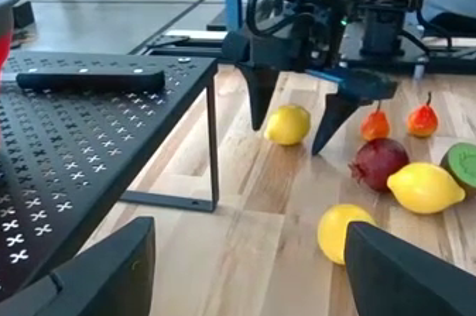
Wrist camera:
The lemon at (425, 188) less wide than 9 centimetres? Yes.
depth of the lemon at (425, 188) That's 37.6 centimetres.
